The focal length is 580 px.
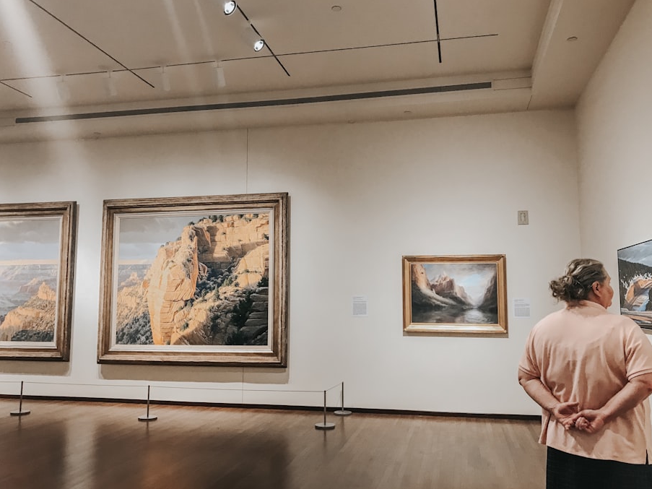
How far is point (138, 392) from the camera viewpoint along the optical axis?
9493 mm

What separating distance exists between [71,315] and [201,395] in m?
2.69

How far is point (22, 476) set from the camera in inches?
217

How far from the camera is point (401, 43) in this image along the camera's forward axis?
7.31 m

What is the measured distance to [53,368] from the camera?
391 inches

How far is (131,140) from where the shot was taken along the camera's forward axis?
33.2 feet

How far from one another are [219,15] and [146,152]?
13.2 feet

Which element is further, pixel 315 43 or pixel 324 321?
pixel 324 321

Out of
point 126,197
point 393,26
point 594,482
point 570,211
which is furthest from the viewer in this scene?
point 126,197

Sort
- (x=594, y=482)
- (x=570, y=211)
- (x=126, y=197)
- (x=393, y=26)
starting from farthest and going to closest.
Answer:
1. (x=126, y=197)
2. (x=570, y=211)
3. (x=393, y=26)
4. (x=594, y=482)

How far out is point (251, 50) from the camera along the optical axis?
7497 millimetres

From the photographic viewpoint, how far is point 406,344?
8.64 meters

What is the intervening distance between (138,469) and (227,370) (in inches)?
139

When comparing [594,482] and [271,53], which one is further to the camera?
[271,53]

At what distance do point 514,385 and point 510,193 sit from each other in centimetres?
278

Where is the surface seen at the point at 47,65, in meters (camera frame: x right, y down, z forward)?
(-3.84, -2.47, 8.06)

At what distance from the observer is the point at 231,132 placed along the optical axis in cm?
965

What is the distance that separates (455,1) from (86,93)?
5.89 meters

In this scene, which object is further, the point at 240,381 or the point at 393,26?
the point at 240,381

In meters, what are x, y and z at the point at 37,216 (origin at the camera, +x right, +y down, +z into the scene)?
(-5.08, -0.50, 10.34)

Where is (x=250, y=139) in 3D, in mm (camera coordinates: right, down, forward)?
(-1231, -1731, 9556)

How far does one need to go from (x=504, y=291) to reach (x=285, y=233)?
3431 mm

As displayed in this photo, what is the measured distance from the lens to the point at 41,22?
682cm
